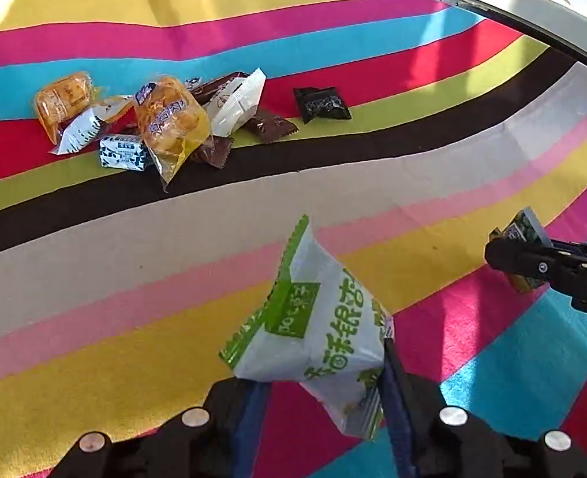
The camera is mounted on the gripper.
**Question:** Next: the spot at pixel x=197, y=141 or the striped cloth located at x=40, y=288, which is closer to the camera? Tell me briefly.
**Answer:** Going with the striped cloth located at x=40, y=288.

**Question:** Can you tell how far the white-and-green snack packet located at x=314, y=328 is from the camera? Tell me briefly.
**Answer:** Roughly 9.8 centimetres.

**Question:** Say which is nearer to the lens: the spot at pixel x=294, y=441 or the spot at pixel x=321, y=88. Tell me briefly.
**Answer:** Looks like the spot at pixel x=294, y=441.

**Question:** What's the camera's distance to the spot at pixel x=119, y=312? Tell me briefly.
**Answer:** 14.7 centimetres from the camera.

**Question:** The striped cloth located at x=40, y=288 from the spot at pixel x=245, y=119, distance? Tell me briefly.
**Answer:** Roughly 19.1 centimetres.

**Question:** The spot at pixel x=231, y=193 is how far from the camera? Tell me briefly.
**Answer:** Approximately 22.3 centimetres.

